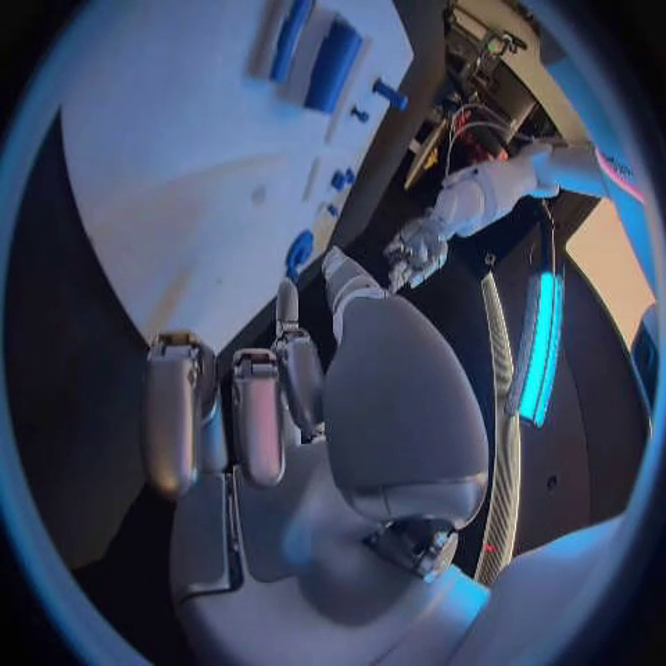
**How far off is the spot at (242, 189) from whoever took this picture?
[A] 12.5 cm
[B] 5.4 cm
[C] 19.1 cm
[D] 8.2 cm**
[A] 12.5 cm

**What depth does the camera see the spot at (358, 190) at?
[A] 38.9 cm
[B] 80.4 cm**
[A] 38.9 cm

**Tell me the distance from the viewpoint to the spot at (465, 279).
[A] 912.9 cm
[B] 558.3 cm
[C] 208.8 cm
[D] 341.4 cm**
[C] 208.8 cm

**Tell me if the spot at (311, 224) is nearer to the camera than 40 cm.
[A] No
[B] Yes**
[B] Yes

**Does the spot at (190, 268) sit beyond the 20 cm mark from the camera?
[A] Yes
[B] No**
[B] No

